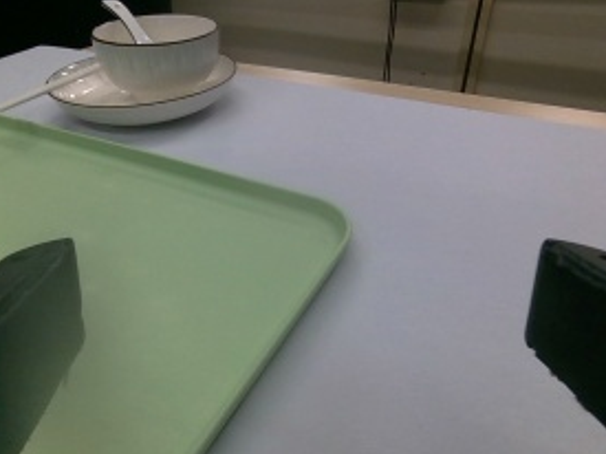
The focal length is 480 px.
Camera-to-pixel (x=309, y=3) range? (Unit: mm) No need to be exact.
1543
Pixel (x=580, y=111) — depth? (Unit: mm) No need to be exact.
497
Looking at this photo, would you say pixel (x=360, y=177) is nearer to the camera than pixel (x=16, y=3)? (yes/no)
Yes
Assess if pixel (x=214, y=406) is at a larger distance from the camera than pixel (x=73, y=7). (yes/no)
No
